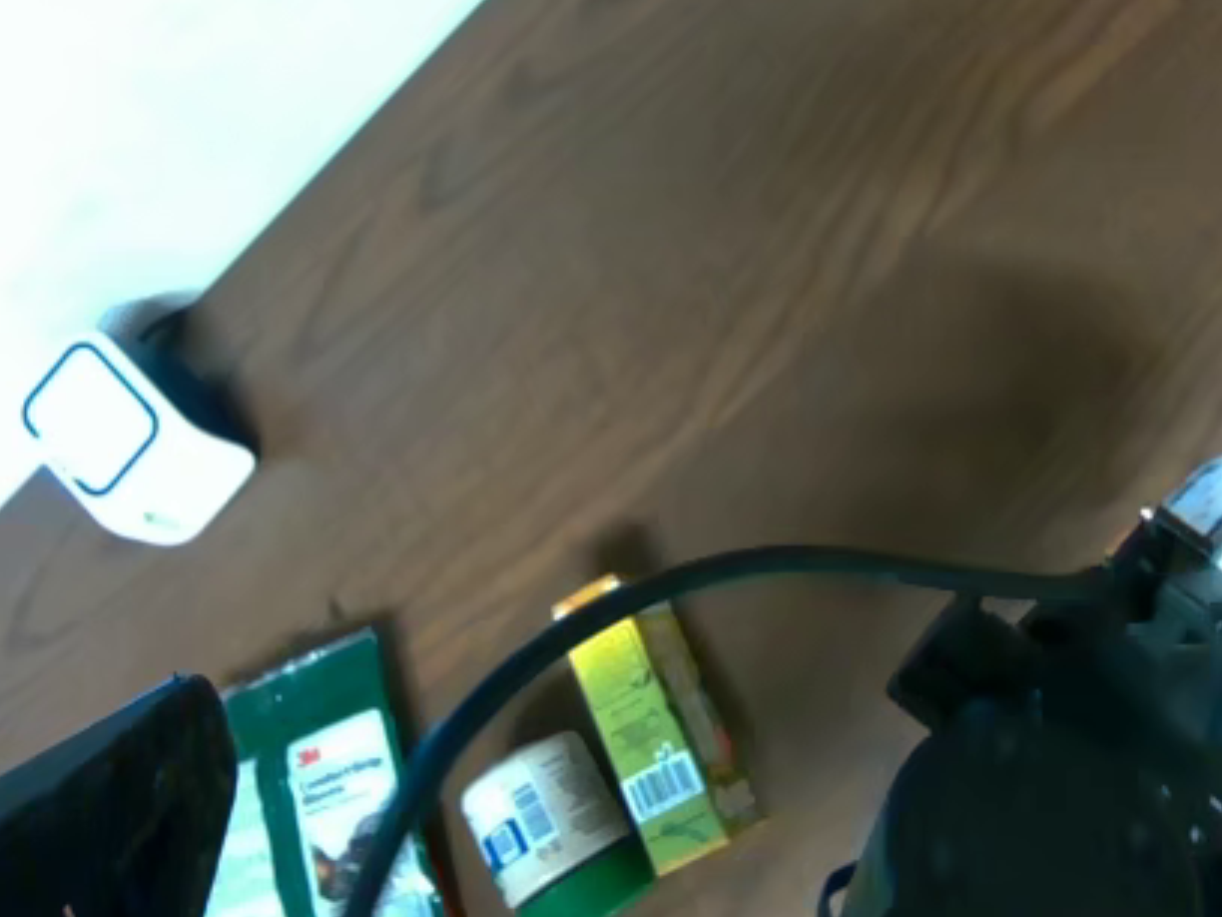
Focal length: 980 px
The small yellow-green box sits 442 millimetres from the camera.
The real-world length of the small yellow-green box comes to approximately 107 millimetres.
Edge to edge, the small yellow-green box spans 56 millimetres.
